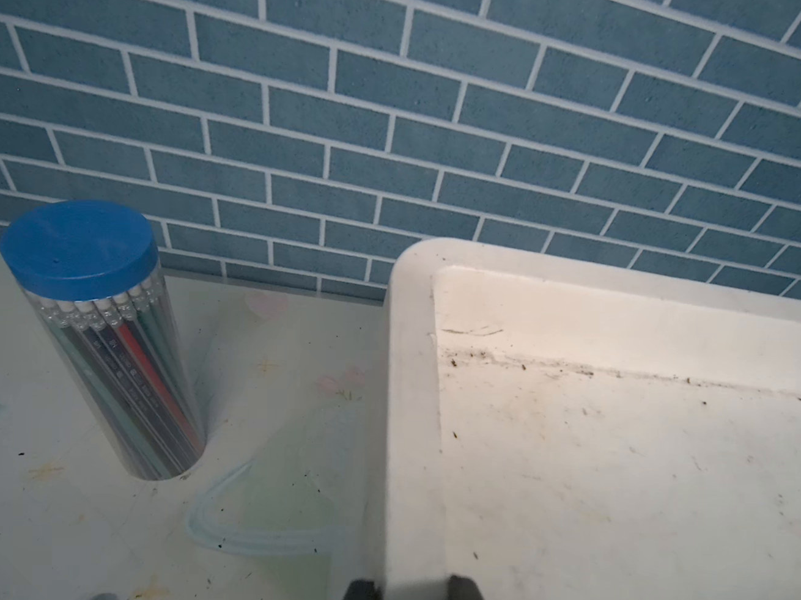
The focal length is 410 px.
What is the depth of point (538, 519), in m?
0.13
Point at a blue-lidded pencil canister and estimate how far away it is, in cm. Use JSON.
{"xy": [79, 250], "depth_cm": 21.5}
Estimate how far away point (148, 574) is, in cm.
30.2
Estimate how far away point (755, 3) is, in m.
0.34
